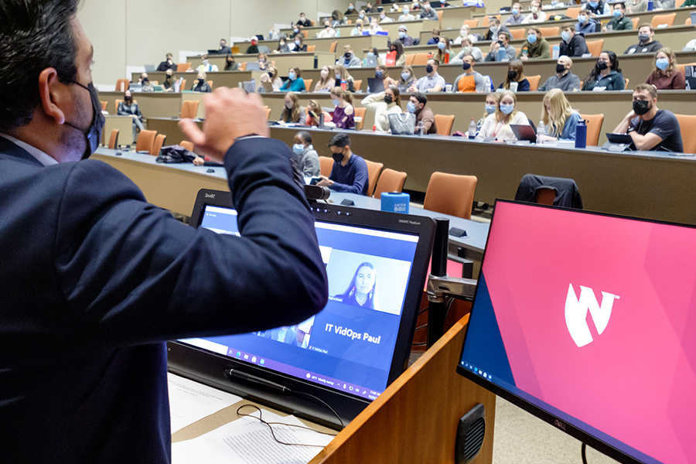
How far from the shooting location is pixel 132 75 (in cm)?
1416

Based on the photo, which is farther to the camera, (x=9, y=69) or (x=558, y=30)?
(x=558, y=30)

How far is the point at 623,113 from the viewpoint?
5410mm

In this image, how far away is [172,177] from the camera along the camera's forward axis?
5.01 metres

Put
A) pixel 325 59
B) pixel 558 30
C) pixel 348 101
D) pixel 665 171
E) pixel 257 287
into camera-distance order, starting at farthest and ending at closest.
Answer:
1. pixel 325 59
2. pixel 558 30
3. pixel 348 101
4. pixel 665 171
5. pixel 257 287

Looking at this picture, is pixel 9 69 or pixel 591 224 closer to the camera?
pixel 9 69

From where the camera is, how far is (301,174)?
604 mm

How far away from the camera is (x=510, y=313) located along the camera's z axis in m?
0.76

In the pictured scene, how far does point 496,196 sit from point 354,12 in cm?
1288

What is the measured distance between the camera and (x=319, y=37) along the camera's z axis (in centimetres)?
1303

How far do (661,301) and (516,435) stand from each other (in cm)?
177

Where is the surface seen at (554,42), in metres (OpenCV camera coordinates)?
(3.07, -2.82, 8.29)

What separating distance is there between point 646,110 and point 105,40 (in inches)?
516

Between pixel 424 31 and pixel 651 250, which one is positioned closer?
pixel 651 250

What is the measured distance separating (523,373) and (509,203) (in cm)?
23

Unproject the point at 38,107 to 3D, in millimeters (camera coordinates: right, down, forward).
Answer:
(-304, -123, 547)

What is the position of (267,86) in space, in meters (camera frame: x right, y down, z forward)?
(-1.41, -2.54, 9.72)

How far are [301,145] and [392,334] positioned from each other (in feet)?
13.7

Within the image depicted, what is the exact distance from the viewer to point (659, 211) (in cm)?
397

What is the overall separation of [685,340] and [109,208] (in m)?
0.57

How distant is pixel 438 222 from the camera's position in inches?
37.3

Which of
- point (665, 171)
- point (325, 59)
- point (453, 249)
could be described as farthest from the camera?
point (325, 59)

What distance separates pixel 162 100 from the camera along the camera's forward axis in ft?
32.9
